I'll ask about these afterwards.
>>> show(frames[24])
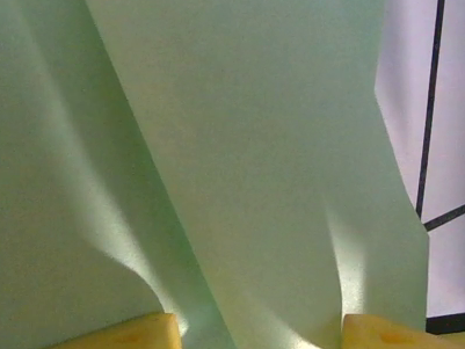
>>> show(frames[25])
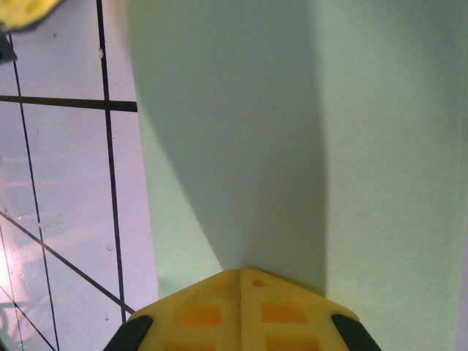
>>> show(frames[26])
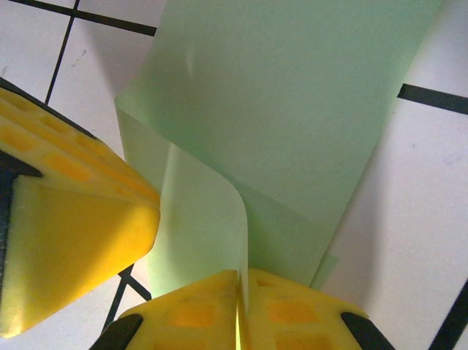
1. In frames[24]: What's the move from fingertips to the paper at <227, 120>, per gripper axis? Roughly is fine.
Left by 0.01 m, up by 0.04 m and forward by 0.01 m.
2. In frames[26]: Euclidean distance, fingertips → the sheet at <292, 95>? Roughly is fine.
0.06 m.
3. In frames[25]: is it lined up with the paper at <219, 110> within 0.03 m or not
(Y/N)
N.
